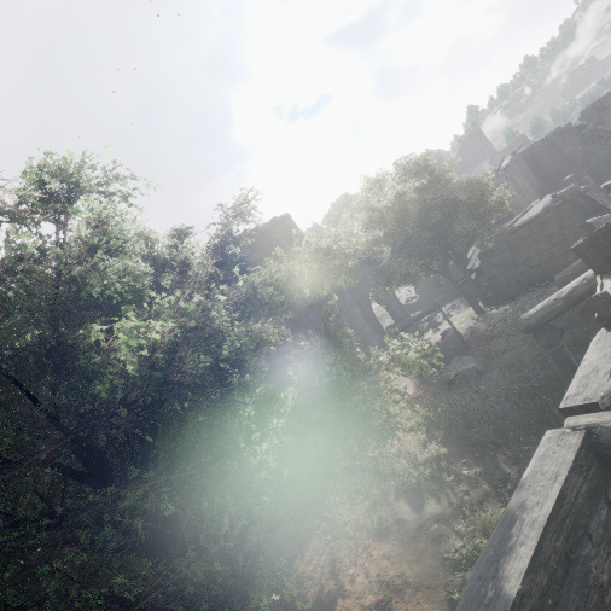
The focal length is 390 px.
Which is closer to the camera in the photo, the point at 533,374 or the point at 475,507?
the point at 475,507

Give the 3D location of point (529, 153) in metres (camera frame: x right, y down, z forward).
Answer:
(17.70, -11.88, 30.90)

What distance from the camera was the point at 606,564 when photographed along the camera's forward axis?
2776 mm

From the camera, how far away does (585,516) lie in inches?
117

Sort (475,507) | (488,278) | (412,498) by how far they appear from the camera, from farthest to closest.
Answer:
1. (488,278)
2. (412,498)
3. (475,507)

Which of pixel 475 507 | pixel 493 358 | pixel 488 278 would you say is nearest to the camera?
pixel 475 507

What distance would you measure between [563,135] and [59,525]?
1441 inches

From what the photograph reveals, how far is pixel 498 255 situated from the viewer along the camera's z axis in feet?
54.3

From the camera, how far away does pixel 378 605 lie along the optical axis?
6.15 metres

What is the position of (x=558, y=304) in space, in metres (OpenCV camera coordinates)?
(5.06, 0.01, 7.73)

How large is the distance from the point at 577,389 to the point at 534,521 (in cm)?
183

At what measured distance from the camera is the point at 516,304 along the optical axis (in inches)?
602

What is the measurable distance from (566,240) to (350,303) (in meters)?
10.6

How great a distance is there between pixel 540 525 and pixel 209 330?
3058 millimetres

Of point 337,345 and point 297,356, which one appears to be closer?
point 297,356

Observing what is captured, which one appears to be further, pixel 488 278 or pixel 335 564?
pixel 488 278

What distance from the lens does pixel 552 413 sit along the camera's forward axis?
8481 millimetres

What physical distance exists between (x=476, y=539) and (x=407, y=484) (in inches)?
66.7

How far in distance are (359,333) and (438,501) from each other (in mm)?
14232

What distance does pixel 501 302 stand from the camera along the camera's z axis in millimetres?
17013

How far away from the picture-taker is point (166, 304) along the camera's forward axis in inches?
234

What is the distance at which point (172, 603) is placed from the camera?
10.9 ft

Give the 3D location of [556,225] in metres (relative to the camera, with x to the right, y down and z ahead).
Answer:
(9.47, -3.00, 14.70)
